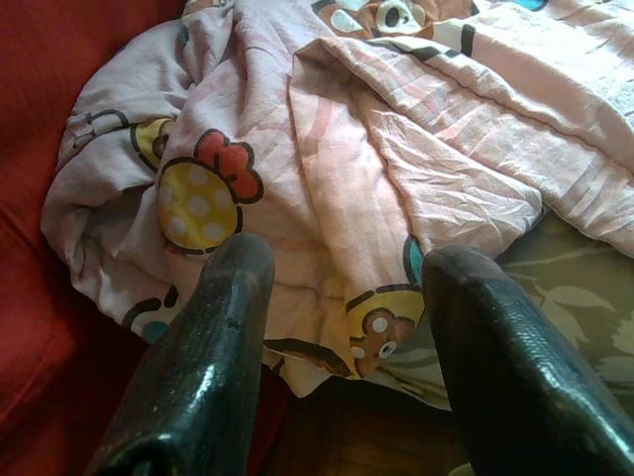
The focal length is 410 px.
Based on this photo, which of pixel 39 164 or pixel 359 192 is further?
pixel 39 164

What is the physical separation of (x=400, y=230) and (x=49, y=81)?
0.905ft

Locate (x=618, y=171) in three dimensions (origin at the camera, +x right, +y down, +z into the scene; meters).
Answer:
(0.206, -0.045, 0.266)

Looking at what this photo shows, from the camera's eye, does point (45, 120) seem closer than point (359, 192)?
No

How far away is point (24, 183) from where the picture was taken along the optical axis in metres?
0.288

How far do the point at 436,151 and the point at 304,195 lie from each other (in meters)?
0.095

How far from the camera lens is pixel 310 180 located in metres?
0.255

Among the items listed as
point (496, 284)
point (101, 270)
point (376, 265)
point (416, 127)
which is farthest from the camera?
point (101, 270)

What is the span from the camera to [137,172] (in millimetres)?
304

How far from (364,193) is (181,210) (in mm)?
128

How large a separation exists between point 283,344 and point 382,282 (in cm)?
8.9

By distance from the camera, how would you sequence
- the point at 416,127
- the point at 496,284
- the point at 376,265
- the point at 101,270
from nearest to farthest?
1. the point at 496,284
2. the point at 376,265
3. the point at 416,127
4. the point at 101,270

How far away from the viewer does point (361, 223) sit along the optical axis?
0.801 feet

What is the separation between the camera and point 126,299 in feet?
1.021

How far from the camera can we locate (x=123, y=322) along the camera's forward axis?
1.008 ft

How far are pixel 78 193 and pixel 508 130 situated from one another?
1.060 feet

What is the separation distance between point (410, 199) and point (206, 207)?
0.454 feet

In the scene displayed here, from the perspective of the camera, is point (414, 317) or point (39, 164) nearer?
point (414, 317)

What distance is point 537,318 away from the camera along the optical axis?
64 millimetres

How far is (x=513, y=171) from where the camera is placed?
0.265 m

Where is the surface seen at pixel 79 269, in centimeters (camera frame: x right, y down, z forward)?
(-18.9, 2.6, 31.7)

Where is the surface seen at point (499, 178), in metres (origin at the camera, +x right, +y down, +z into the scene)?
(0.121, -0.039, 0.258)

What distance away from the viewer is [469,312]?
0.074 m
